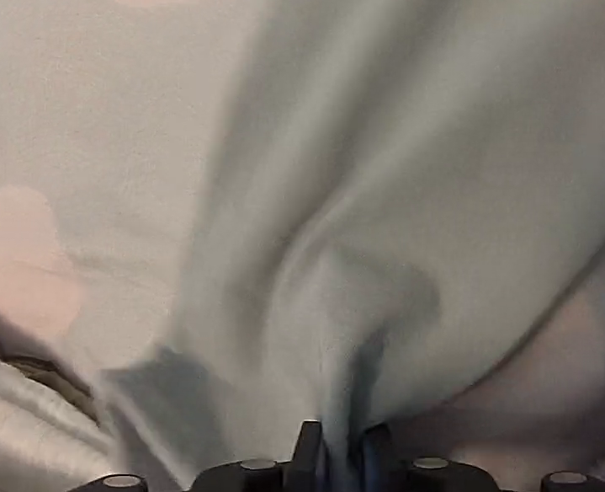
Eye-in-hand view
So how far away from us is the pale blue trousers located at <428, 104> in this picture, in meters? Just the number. 0.164
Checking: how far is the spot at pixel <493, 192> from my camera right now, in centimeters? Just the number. 16.2
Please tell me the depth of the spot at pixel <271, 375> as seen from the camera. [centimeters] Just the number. 18.7
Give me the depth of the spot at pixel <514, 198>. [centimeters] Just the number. 16.0
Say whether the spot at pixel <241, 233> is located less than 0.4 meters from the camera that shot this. Yes
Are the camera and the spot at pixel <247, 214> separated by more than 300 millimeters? No
